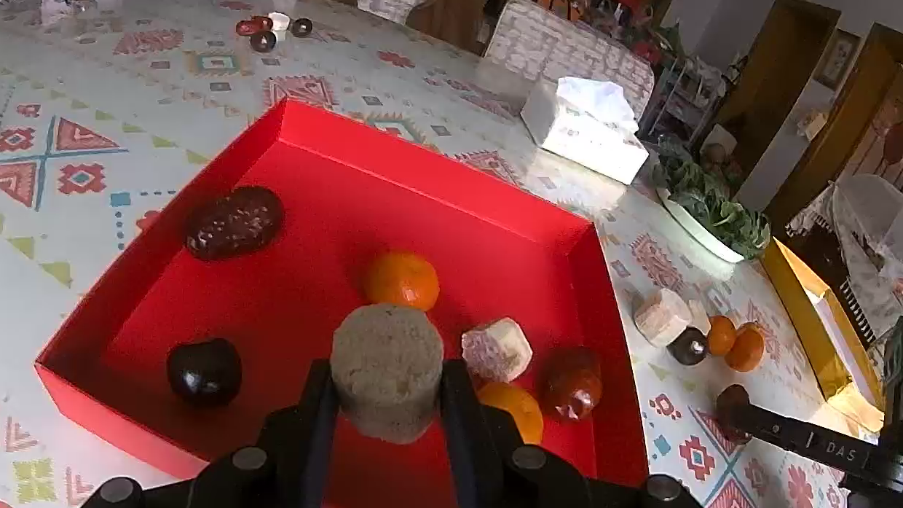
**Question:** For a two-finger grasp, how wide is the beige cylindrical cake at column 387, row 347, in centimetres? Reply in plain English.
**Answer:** The width across the beige cylindrical cake at column 387, row 347 works out to 2.8 cm.

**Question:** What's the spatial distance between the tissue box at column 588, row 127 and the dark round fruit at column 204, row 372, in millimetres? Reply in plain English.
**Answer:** The Euclidean distance from the tissue box at column 588, row 127 to the dark round fruit at column 204, row 372 measures 449 mm.

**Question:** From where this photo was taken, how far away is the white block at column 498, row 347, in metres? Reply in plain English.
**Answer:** The range from the camera to the white block at column 498, row 347 is 0.189 m.

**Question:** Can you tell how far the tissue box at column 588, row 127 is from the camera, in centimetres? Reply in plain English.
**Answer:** The z-distance from the camera to the tissue box at column 588, row 127 is 44.2 cm.

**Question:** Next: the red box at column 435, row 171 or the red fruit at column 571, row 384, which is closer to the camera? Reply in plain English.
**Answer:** In the depth comparison of the red box at column 435, row 171 and the red fruit at column 571, row 384, the closer one is the red fruit.

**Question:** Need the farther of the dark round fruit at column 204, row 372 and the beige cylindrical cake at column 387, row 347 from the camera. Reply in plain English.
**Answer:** Given the dark round fruit at column 204, row 372 and the beige cylindrical cake at column 387, row 347, the farther one from the lens is the dark round fruit.

